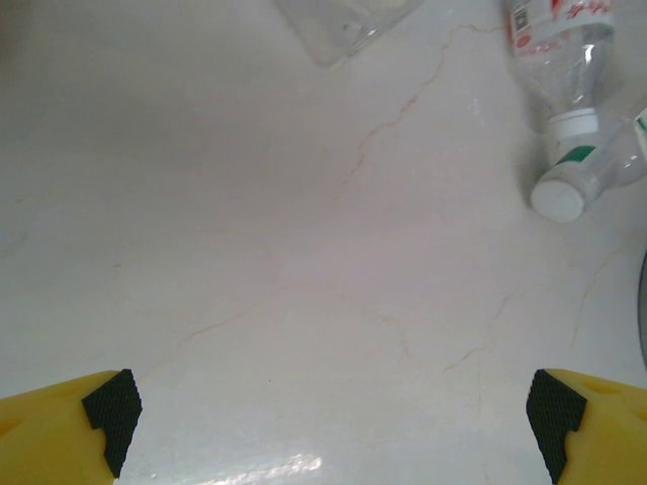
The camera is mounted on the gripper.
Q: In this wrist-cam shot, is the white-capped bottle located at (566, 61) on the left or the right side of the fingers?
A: right
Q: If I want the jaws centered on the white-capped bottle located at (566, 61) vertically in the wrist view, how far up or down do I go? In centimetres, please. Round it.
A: up: 7
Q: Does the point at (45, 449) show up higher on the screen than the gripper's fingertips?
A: no
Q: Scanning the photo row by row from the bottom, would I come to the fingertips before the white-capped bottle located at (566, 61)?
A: yes
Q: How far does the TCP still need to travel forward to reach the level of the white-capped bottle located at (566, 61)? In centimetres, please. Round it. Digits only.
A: 25
